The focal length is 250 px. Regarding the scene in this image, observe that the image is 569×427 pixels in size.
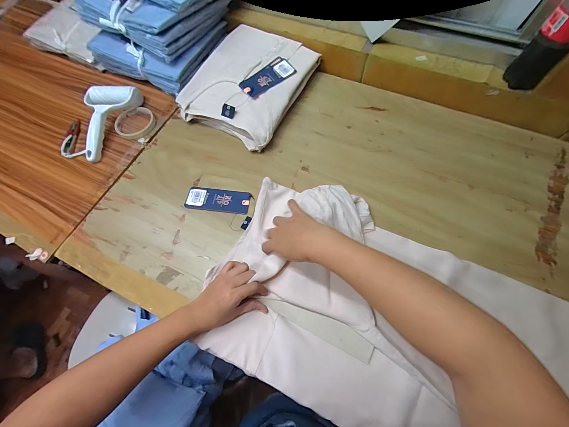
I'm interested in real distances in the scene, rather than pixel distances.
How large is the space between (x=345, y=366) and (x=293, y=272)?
149 mm

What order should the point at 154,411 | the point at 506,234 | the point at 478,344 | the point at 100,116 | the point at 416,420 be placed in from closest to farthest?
the point at 478,344
the point at 416,420
the point at 154,411
the point at 506,234
the point at 100,116

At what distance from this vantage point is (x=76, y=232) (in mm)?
464

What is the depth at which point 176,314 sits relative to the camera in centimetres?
35.5

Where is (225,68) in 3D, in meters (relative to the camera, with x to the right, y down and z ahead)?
(-0.123, -0.303, 0.529)

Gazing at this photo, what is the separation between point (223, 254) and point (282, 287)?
0.384ft

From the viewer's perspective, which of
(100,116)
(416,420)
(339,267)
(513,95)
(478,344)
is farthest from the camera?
(100,116)

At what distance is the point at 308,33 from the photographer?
566 millimetres

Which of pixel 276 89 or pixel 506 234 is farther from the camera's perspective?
pixel 276 89

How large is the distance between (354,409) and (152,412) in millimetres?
291

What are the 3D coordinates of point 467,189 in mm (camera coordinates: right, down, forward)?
(332, -43, 459)

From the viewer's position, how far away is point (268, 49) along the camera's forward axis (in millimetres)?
552

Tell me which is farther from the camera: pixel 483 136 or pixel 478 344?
pixel 483 136

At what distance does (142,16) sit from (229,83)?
0.21 meters

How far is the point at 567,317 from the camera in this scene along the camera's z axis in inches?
14.31

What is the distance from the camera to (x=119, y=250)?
0.44m

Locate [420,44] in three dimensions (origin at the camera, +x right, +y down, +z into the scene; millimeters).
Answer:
(278, -346, 518)

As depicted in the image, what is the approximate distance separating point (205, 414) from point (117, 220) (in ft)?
1.27

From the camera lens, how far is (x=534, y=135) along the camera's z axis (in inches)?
19.36

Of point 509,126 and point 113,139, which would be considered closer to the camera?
point 509,126

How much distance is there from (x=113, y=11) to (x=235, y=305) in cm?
63.0

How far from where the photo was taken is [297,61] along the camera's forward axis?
1.777 feet

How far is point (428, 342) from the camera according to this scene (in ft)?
0.72
